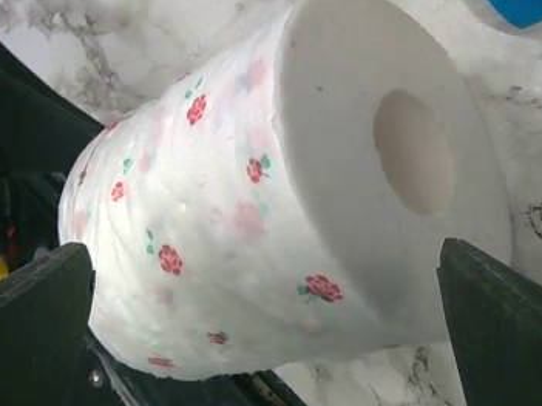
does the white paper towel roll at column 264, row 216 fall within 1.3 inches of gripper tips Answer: yes
